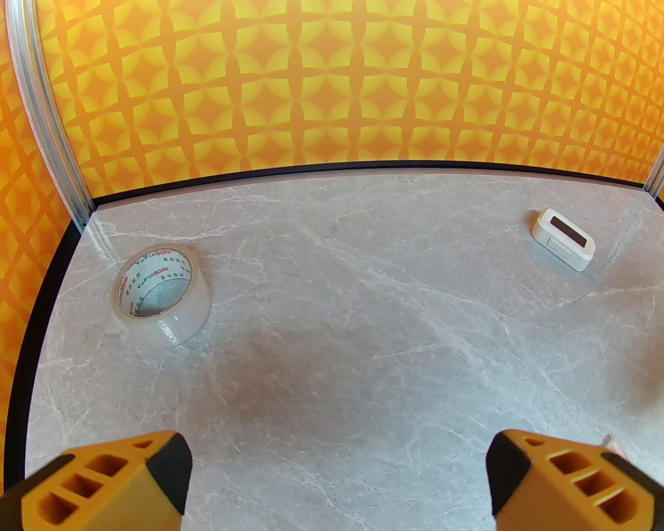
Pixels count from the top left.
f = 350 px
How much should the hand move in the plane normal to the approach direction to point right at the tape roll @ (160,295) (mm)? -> The gripper should go 160 millimetres to the left and 81 millimetres down.
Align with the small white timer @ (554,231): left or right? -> Right, judging by the image.
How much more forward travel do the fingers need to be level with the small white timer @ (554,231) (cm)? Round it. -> Still 27 centimetres.
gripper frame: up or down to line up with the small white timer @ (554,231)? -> It's down in the gripper's frame.
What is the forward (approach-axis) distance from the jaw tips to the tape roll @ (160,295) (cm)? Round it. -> 23 centimetres or so.
